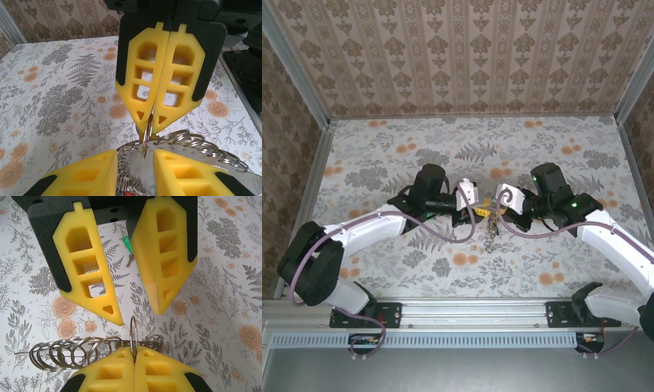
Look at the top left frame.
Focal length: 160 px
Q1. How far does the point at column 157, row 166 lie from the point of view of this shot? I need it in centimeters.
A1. 8.0 cm.

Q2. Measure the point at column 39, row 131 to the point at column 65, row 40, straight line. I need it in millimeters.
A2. 392 mm.

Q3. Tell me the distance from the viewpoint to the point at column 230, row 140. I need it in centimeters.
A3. 27.1 cm.

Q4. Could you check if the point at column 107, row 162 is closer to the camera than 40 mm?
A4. No.

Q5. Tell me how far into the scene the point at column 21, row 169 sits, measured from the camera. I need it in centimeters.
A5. 27.7 cm.

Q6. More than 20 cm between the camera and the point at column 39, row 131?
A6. Yes.

